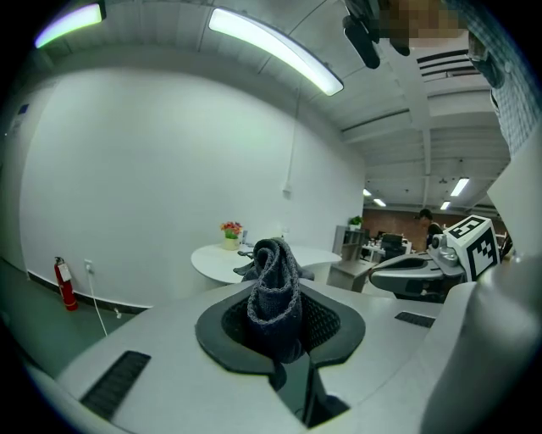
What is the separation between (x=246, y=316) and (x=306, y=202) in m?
1.463

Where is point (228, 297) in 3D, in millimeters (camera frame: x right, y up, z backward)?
(-29, -51, -70)

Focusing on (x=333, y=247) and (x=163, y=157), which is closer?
(x=163, y=157)

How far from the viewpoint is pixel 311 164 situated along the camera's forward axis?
4.737 feet

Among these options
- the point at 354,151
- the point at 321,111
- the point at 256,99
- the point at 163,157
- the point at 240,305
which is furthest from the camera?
the point at 354,151

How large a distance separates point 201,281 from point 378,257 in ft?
14.553

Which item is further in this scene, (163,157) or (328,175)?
(328,175)

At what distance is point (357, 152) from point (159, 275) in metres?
3.324

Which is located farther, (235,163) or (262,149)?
(262,149)

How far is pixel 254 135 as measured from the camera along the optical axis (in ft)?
3.474

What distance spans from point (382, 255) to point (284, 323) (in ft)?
14.559

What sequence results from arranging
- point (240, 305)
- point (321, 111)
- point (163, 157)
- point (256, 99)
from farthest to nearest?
point (321, 111) → point (256, 99) → point (163, 157) → point (240, 305)

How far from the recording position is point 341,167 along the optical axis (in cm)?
179.2

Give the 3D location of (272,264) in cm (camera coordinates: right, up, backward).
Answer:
(-0.1, -3.6, -9.4)

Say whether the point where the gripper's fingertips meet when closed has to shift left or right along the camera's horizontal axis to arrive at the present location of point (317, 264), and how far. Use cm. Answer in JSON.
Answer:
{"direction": "right", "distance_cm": 30.3}

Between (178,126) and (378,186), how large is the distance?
4.869 m

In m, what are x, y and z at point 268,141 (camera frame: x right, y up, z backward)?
(-0.050, 0.736, -1.137)

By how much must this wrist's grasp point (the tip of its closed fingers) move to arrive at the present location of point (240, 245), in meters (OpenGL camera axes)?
(-0.274, -0.176, -0.891)

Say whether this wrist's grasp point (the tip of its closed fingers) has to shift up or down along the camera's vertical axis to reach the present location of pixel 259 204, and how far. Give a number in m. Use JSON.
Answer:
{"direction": "up", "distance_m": 0.165}

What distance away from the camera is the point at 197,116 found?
79.0cm

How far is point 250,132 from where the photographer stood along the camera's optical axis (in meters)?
1.036

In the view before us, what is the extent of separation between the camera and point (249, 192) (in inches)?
43.24

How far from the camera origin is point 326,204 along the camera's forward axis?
5.422 ft

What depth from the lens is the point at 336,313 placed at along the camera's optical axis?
0.053 meters

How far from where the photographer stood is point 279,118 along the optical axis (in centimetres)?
116.9

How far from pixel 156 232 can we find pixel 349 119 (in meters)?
2.610

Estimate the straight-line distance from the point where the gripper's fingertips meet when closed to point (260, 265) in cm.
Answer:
2.5
